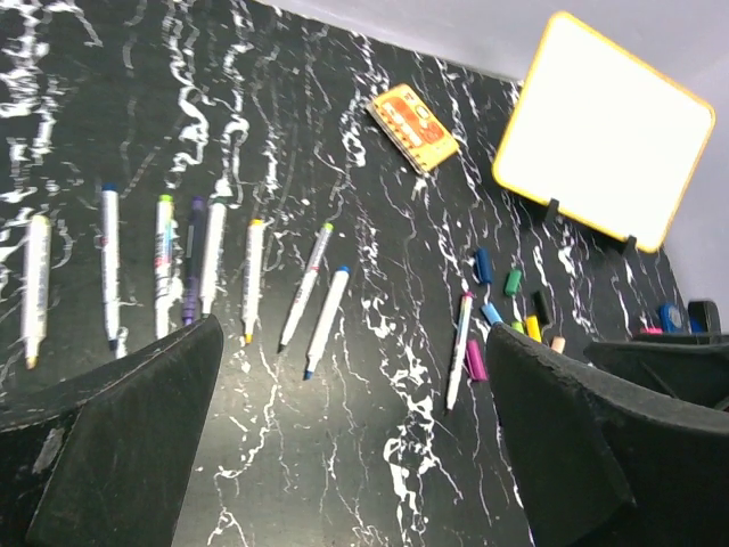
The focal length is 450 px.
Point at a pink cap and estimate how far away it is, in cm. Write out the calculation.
Location: (474, 361)
Edges: (469, 341), (480, 381)
Apparent size = sqrt((480 - 469)**2 + (381 - 341)**2) = 41 px
Real size ~ 4.1 cm
Depth = focal length * real size / apparent size = 450 * 4.1 / 41 = 45.0 cm
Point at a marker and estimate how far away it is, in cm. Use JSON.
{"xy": [317, 253], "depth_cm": 42.2}
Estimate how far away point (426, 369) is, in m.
0.439
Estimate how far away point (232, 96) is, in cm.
45.1
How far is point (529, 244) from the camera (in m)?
0.566
